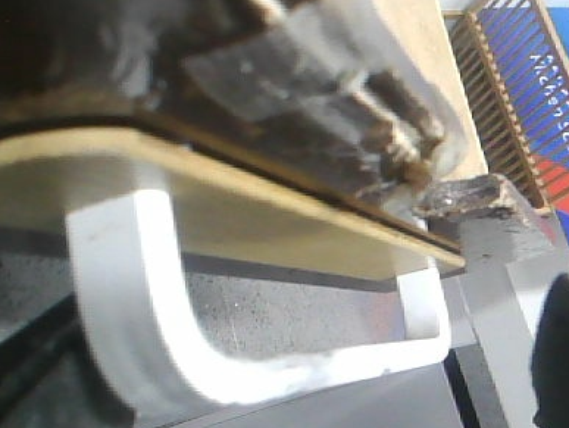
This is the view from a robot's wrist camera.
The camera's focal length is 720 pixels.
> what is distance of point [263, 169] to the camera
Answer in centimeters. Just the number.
11.1
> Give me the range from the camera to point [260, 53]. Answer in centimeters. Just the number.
7.6
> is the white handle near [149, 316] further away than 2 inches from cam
yep
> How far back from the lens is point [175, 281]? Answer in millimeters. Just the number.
99
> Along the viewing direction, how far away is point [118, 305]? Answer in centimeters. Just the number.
9.8
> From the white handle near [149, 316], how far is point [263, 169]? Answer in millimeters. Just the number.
29
